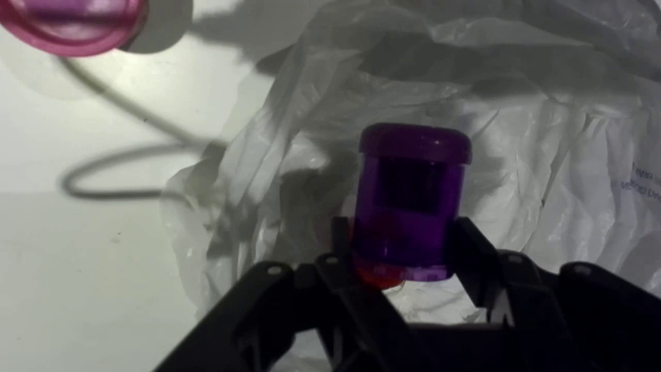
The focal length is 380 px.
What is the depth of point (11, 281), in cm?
21.2
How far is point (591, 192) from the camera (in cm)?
26.1
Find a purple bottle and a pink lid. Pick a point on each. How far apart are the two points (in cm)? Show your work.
Purple bottle: at (408, 206), depth: about 14.4 cm
Pink lid: at (72, 26), depth: about 13.4 cm
Gap across the image: about 13.7 cm
Depth gap = 14.4 - 13.4 = 1.0 cm
Distance = sqrt(gap across the image^2 + depth gap^2) = sqrt(13.7^2 + 1.0^2) = 13.7 cm
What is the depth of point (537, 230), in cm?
28.0
